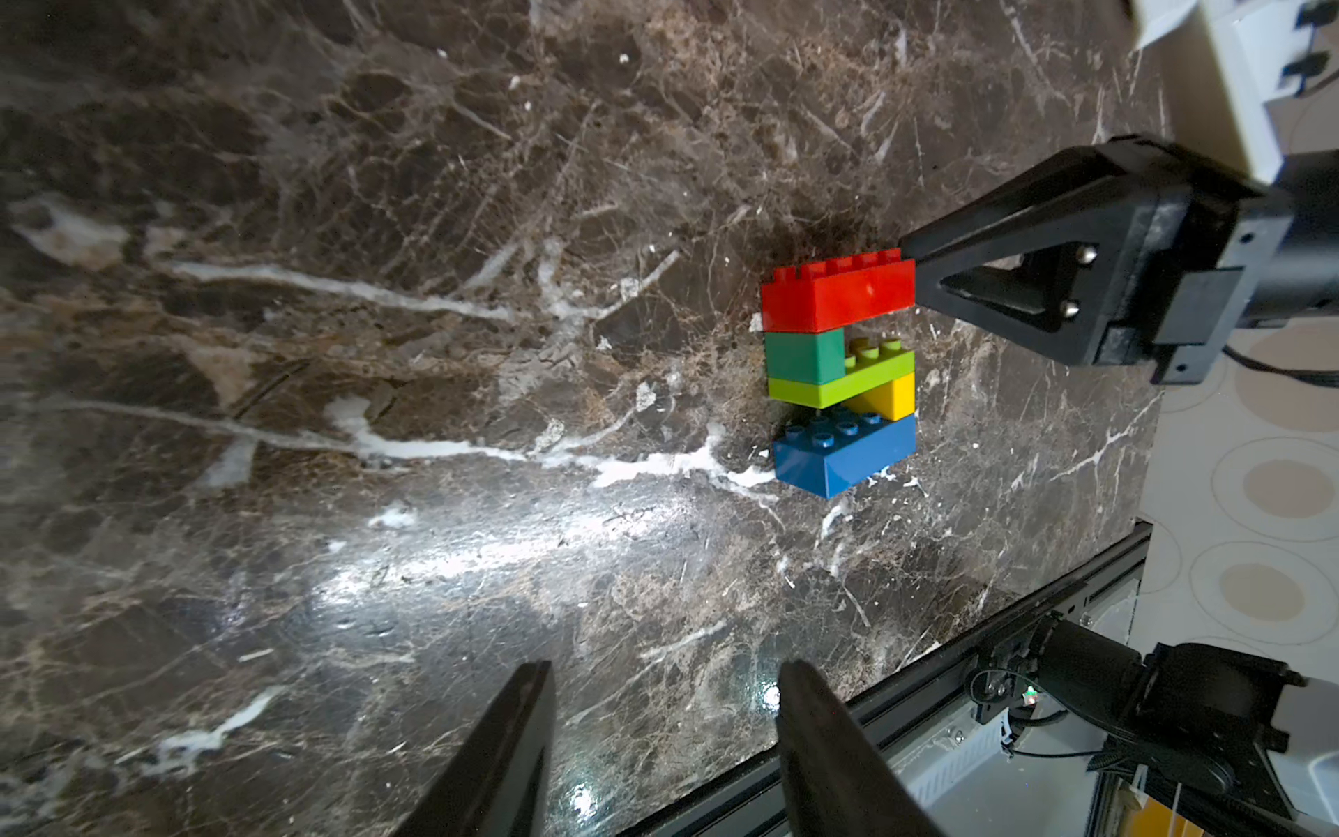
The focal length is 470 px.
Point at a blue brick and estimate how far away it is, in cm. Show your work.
Position in the image: (830, 455)
Edge pixels: (778, 476), (913, 415)
Span in the image = √((913 − 778)² + (476 − 415)²) = 148 px
Real span ≈ 7.0 cm
Depth = focal length × real span / span in the image = 470 × 7.0 / 148 = 22.2 cm
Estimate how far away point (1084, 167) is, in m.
0.199
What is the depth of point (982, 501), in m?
0.347
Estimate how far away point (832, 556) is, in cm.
26.4
